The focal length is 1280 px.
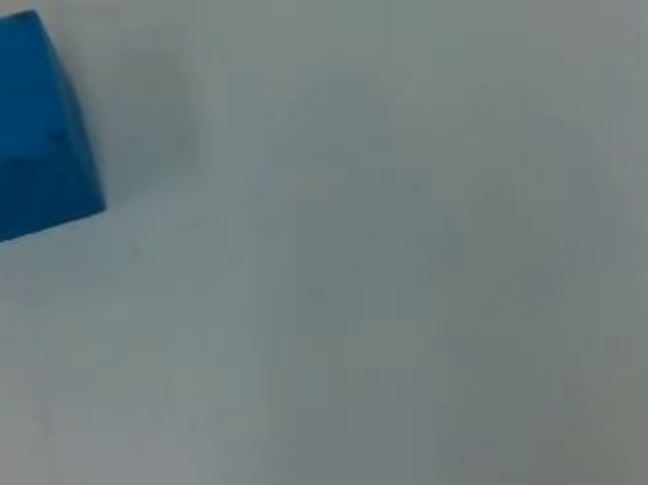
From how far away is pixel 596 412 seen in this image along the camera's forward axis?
1.294 ft

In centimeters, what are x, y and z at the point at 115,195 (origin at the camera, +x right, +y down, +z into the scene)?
(-7.0, -1.6, 43.7)

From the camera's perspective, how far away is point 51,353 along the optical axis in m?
0.414

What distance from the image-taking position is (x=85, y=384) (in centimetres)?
40.9

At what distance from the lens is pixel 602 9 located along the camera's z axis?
1.500 ft

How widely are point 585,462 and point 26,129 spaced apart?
19.7 centimetres

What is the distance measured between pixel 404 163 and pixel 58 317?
0.125 m

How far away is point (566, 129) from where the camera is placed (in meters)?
0.437

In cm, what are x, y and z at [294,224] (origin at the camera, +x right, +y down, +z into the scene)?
(-1.0, -0.6, 42.8)

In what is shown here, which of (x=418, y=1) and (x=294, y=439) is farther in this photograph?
(x=418, y=1)

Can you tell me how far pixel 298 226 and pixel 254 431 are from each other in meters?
0.072

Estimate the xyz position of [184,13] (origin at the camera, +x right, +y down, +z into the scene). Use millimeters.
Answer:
(-50, -82, 467)

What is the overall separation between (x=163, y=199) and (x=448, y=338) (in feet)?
0.353

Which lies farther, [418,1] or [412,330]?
[418,1]

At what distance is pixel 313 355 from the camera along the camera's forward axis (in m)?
0.408

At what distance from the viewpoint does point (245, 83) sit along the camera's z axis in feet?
1.487

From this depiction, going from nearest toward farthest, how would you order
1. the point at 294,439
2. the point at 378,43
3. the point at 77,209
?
the point at 294,439, the point at 77,209, the point at 378,43

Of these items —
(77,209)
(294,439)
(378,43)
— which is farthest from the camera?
(378,43)

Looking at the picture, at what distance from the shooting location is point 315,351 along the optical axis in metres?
0.409

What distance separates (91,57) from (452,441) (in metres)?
0.188

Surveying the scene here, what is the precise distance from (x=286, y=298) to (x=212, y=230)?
1.40 inches

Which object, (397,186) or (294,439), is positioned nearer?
(294,439)

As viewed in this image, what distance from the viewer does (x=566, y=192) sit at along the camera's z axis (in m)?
0.427
